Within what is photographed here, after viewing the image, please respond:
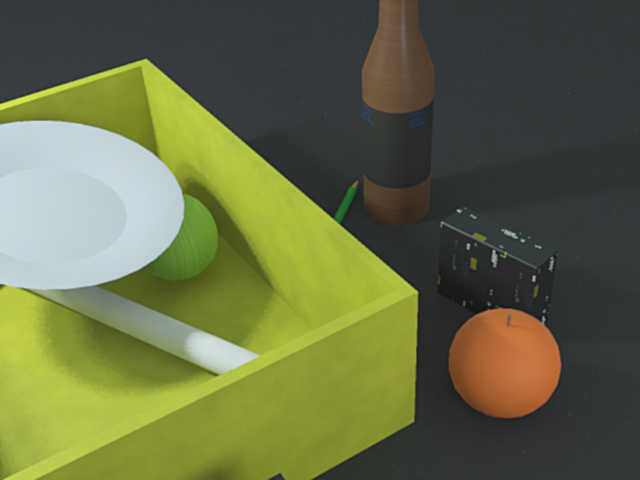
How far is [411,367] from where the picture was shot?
0.613m

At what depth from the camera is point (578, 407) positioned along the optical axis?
2.141ft

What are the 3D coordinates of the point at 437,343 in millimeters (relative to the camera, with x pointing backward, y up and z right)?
(-709, -79, 90)

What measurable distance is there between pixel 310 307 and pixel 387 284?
13.4cm

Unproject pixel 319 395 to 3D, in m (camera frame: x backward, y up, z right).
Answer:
(-0.572, -0.096, 0.000)

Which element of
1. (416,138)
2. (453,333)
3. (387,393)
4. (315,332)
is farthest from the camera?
(416,138)

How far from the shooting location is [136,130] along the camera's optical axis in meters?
0.867

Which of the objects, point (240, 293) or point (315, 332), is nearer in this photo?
point (315, 332)

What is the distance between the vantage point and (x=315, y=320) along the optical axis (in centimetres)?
70.9

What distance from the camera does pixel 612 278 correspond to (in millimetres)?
760

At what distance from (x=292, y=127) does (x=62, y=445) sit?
44.6 cm

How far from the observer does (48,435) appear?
25.55 inches

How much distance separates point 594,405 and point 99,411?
0.352 metres

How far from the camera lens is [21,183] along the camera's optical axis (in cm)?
74.1

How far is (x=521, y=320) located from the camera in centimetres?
62.6

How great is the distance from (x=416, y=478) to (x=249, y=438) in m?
0.125

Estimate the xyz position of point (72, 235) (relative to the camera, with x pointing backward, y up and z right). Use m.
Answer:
(-0.707, 0.003, -0.189)

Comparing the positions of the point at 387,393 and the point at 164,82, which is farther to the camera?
the point at 164,82

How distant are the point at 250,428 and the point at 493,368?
167 mm

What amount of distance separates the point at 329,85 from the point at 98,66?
28.3cm

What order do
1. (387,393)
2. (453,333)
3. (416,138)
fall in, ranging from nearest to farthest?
(387,393), (453,333), (416,138)

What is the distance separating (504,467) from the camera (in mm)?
614

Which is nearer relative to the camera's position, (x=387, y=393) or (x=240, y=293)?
(x=387, y=393)
